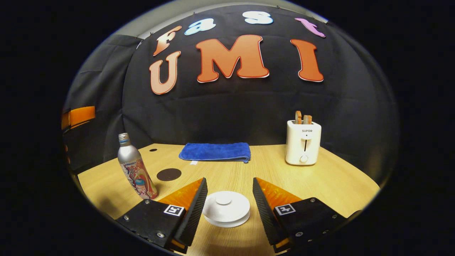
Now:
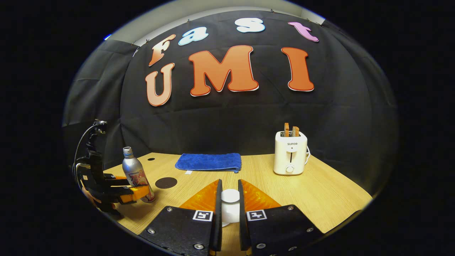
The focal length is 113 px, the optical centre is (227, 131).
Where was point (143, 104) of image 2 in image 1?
[146, 93]
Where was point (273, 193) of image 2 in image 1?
[289, 186]
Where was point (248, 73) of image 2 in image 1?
[258, 61]
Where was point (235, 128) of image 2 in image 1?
[244, 117]
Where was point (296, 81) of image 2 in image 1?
[306, 71]
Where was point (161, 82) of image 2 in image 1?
[166, 70]
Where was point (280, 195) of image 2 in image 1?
[297, 187]
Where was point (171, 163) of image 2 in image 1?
[174, 153]
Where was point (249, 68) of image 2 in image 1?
[259, 56]
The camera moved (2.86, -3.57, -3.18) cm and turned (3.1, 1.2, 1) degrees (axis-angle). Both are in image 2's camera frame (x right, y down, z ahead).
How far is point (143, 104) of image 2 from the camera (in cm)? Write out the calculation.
In image 1: (146, 93)
Lens distortion: too large to triangulate
Depth ≈ 63.8 cm
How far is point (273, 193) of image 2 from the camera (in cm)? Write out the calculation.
In image 1: (289, 186)
Lens distortion: too large to triangulate
Depth ≈ 27.3 cm
